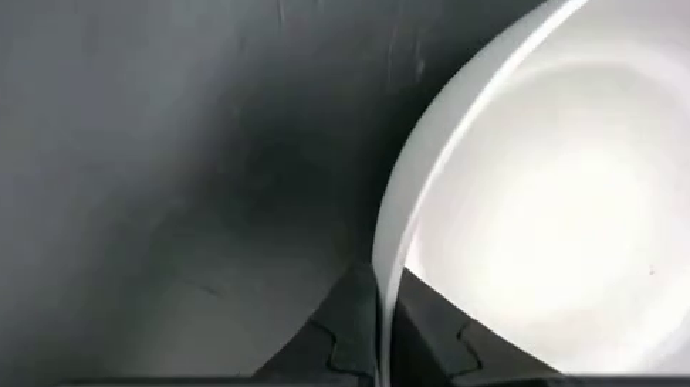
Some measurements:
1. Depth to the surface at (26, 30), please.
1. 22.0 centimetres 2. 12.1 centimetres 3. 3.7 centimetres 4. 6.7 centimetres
2
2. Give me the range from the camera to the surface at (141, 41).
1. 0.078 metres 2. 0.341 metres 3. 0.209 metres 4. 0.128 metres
4
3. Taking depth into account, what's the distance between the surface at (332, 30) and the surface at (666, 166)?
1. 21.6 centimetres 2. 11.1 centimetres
2
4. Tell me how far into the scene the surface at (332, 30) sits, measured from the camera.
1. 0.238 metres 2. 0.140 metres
2
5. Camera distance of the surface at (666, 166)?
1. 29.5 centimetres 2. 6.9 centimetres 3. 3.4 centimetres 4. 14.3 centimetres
4
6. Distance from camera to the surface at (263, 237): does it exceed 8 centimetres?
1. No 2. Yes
2
